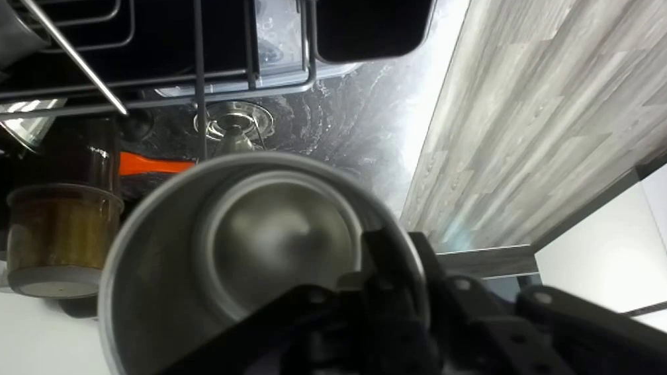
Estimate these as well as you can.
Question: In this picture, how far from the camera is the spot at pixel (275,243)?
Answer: 8.4in

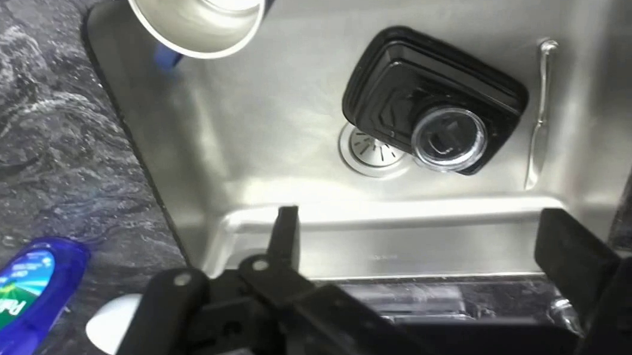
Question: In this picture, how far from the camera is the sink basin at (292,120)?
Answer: 24.7in

